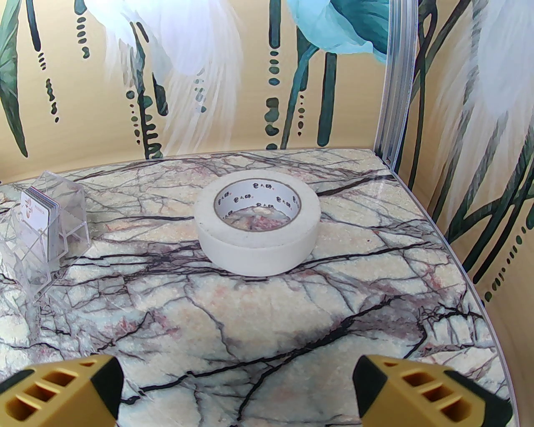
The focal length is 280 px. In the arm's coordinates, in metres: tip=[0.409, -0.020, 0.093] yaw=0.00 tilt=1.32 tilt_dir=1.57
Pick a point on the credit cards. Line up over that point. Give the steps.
Credit cards: at (40, 214)
Where the gripper would land: (248, 399)
Error right in the image ≈ -0.202 m
Error up in the image ≈ 0.133 m
Image right, in the arm's axes = (cos(yaw), sin(yaw)) = (cos(0.00), sin(0.00)) = (1.000, 0.000)
Image up, in the arm's axes = (-sin(yaw), cos(yaw)) = (0.000, 1.000)
Move = error right · image right + error up · image up = -0.202 · (1.000, 0.000) + 0.133 · (0.000, 1.000) = (-0.202, 0.133) m
Goal = tip + move = (0.409, -0.020) + (-0.202, 0.133) = (0.207, 0.113) m
Length of the move = √((-0.202)² + 0.133²) = 0.242 m
Already lined up (within 0.02 m)? 0.242 ≥ 0.02, so no
